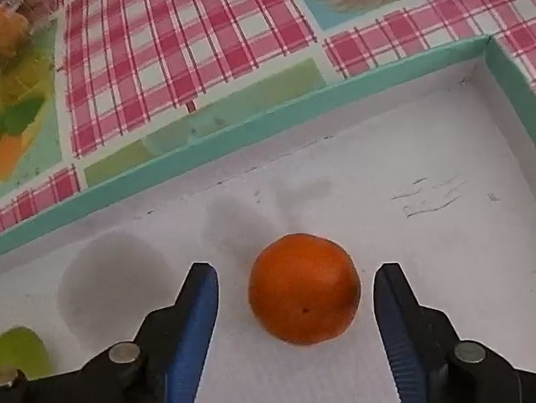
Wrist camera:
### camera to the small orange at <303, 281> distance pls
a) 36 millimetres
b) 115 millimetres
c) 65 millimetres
b

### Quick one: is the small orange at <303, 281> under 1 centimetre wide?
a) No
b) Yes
a

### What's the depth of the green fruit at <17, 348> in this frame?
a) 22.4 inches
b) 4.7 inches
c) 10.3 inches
b

